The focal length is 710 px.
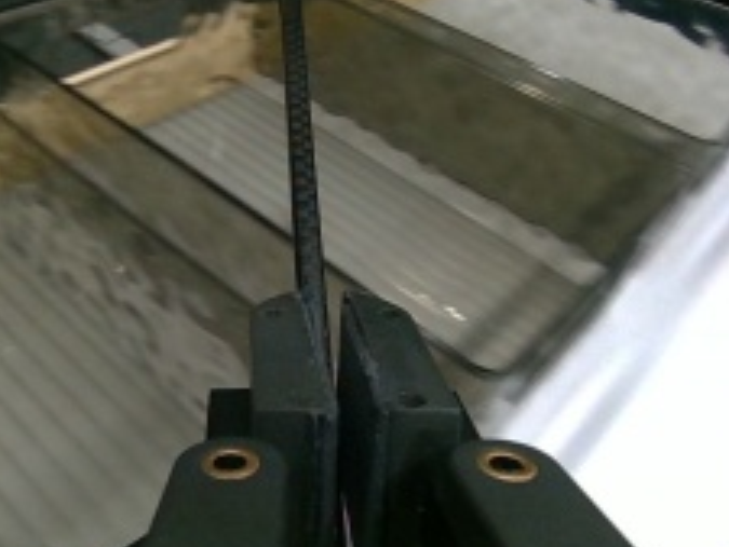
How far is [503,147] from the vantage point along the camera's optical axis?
1.137 feet

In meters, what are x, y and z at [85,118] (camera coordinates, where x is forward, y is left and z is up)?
(0.258, 0.106, 0.059)

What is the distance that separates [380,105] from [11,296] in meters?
0.210

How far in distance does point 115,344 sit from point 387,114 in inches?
7.57

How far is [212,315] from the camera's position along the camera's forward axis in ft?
0.698

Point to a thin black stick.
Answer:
(299, 163)

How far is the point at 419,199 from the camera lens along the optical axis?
0.371 metres

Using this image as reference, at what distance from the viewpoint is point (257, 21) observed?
16.17 inches

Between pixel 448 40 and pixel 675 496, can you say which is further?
pixel 448 40

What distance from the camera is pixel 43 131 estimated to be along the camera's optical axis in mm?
276

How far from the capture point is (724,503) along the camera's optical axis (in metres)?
0.278

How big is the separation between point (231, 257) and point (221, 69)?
8.32 inches

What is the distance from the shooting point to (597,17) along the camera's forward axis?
467mm

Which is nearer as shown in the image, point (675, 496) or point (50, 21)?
point (675, 496)

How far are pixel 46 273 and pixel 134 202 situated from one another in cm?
5.5

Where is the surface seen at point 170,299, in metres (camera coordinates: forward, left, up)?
(0.226, 0.064, -0.009)

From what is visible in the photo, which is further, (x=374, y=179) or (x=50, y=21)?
(x=374, y=179)

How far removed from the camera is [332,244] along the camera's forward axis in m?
0.339
